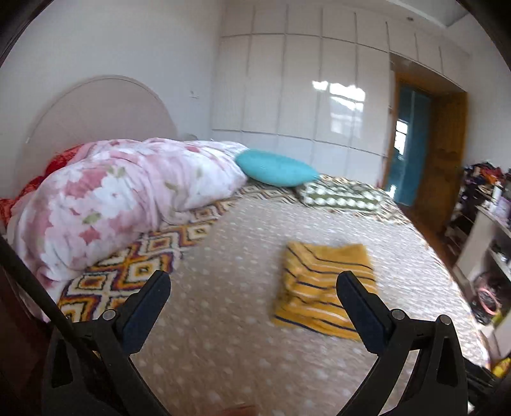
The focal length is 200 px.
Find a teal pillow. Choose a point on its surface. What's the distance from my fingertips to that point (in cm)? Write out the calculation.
Where the fingertips would meet: pixel (253, 265), depth ~ 13.1 cm
Teal pillow: pixel (275, 168), depth ~ 91.6 cm
Ahead = object depth - fingertip depth = 91.6 - 13.1 = 78.5 cm
Right of the fingertips ~ 10.0 cm
Down from the fingertips ~ -25.2 cm
Total distance = sqrt(ahead**2 + right**2 + down**2) = sqrt(78.5**2 + 10.0**2 + (-25.2)**2) = 83.0 cm
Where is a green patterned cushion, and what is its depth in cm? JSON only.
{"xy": [342, 194], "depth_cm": 87.3}
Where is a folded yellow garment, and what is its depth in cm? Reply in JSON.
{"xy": [323, 288], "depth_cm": 35.7}
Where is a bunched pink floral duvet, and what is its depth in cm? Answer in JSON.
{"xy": [112, 198], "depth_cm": 40.6}
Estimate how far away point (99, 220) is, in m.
0.374
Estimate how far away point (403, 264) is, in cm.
50.2
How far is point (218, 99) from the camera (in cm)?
216.4
